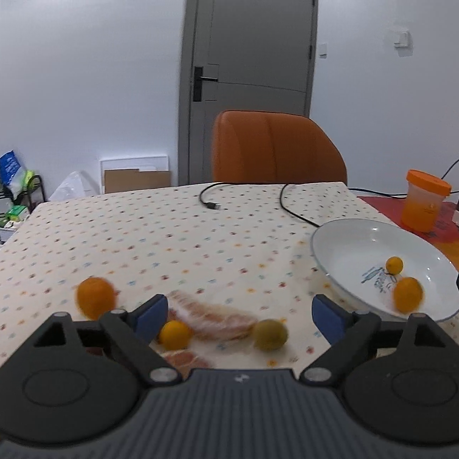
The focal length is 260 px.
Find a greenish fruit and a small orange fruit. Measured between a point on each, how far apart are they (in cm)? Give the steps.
Greenish fruit: at (269, 334), depth ≈ 19.9 cm
Small orange fruit: at (174, 334), depth ≈ 19.3 cm
Difference across the image ≈ 7.5 cm
Depth difference = 19.9 − 19.3 = 0.6 cm
Distance = √(difference across the image² + depth difference²) = √(7.5² + 0.6²) = 7.5 cm
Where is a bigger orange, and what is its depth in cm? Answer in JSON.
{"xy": [407, 293], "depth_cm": 23.2}
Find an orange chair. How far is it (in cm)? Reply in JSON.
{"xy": [276, 152], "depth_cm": 73.9}
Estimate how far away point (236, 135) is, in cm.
62.3
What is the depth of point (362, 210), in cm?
49.3
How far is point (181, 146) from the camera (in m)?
1.592
